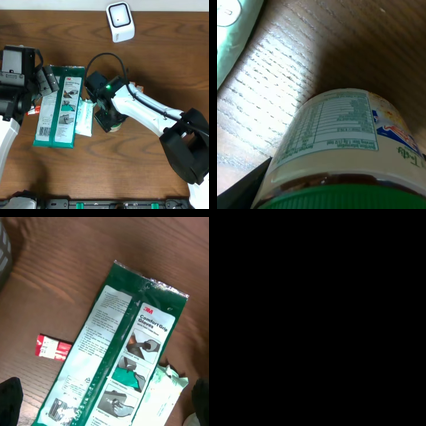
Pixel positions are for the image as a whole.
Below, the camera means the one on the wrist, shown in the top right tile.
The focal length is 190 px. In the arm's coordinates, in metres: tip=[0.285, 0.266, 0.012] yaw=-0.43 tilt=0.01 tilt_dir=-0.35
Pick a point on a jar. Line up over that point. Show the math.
Jar: pixel (345, 145)
Going straight down, the gripper lands at: (343, 142)
Offset right in the picture ≈ 0.001 m
Offset up in the picture ≈ 0.032 m
Picture right, in the arm's axes = (cos(yaw), sin(yaw)) = (cos(-0.43), sin(-0.43)) = (0.909, -0.417)
Picture up, in the arm's axes = (-sin(yaw), cos(yaw)) = (0.417, 0.909)
Move = offset right × picture right + offset up × picture up = 0.001 × (0.909, -0.417) + 0.032 × (0.417, 0.909) = (0.014, 0.029) m
Target = tip + move = (0.285, 0.266) + (0.014, 0.029) = (0.299, 0.295) m
Length of the move = √(0.014² + 0.029²) = 0.032 m
Lined up already (within 0.02 m)? 0.032 ≥ 0.02, so no
